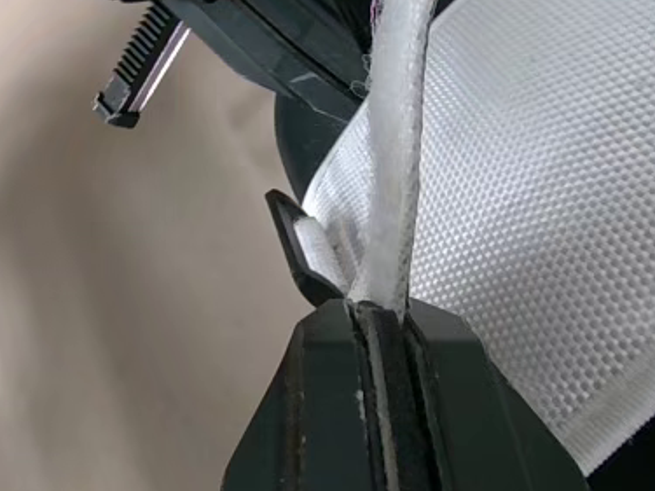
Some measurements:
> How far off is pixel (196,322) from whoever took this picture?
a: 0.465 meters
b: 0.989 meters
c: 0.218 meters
c: 0.218 meters
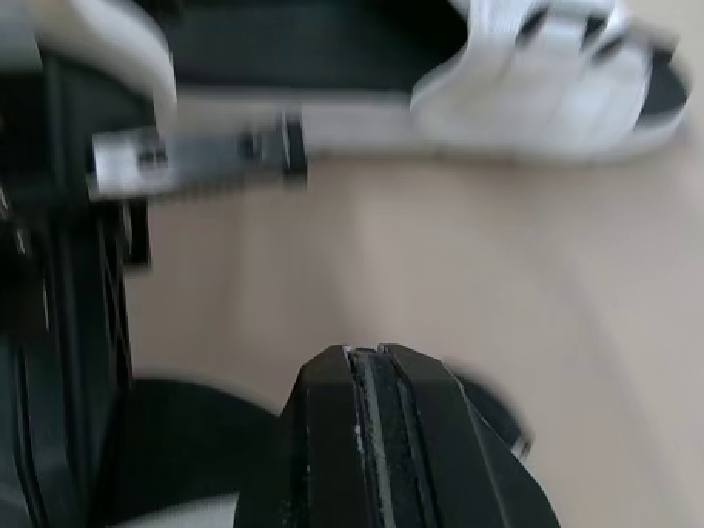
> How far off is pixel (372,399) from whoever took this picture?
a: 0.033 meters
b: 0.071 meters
b: 0.071 meters
